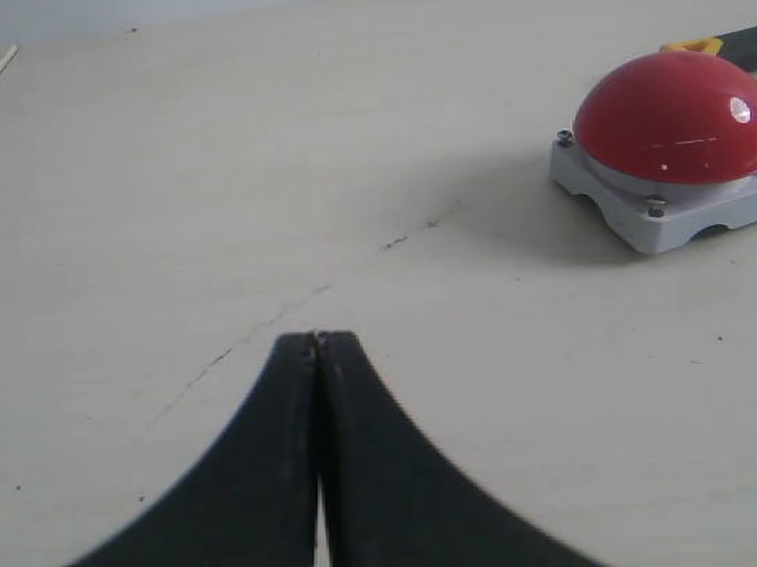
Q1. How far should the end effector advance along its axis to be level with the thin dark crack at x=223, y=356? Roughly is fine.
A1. 18 centimetres forward.

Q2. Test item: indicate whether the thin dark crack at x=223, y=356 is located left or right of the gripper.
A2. Left, as far as I can tell.

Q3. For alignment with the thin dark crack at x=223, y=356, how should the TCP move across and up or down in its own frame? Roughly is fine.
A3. You'd move 4 centimetres left and 11 centimetres down.

